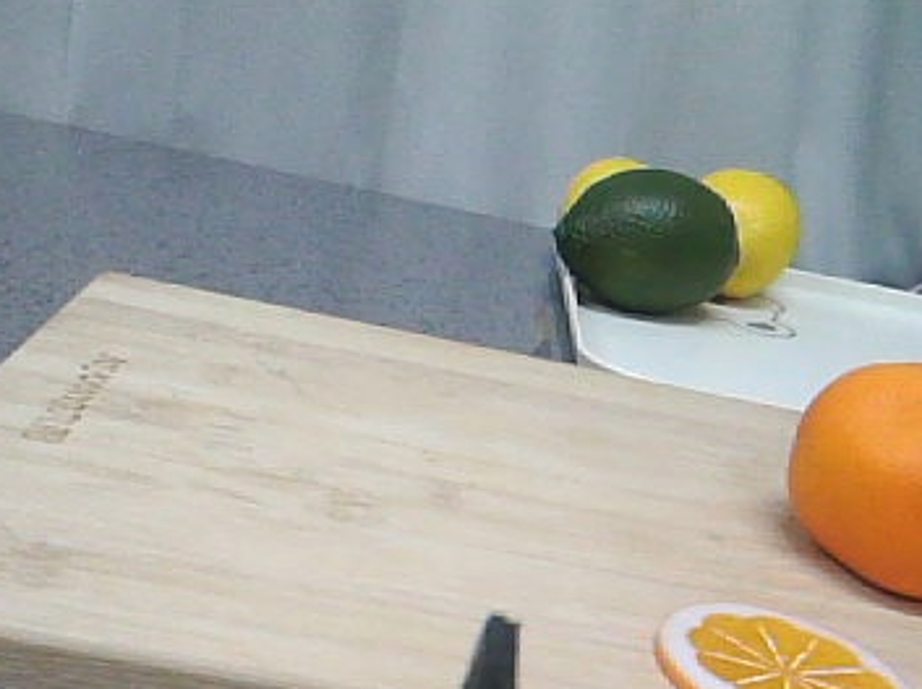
Q1. Would a 4 cm slot accommodate the green fruit at (649, 238) widthwise? (Y/N)
A1. N

Q2. I'd like the distance from the camera to the cutting board at (212, 512). (in cm)
A2. Its depth is about 30.8 cm.

Q3. Report the depth value at the green fruit at (649, 238). (in cm)
A3. 58.1 cm or so.

